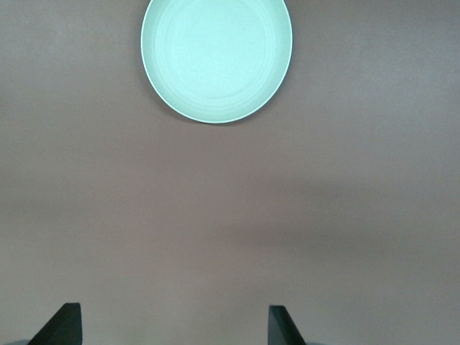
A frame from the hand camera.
> left/right + up/down from the tool axis to the mint green plate seen at (217,53)
Round it.
Right by 4 centimeters, up by 24 centimeters.
> How much further along its pointing direction must the tool tip go to reach the level of the mint green plate seen at (217,53)? Round it.
36 centimeters.
